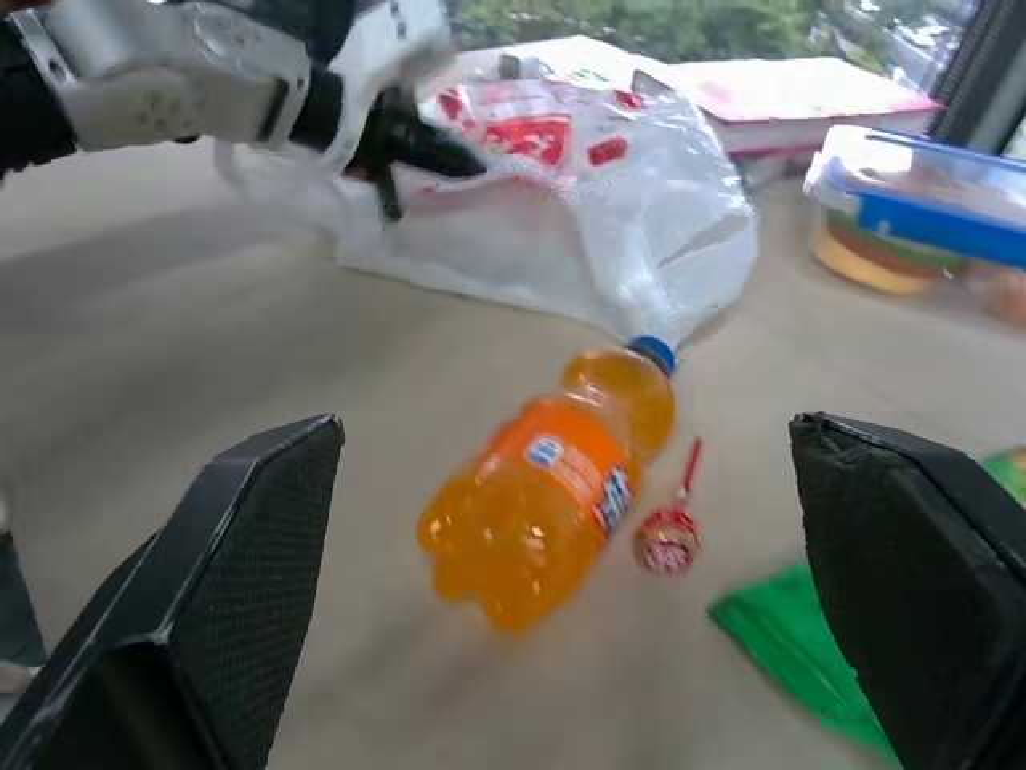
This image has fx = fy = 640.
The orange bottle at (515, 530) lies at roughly 8 in from the camera.
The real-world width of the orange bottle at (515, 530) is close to 2 in.
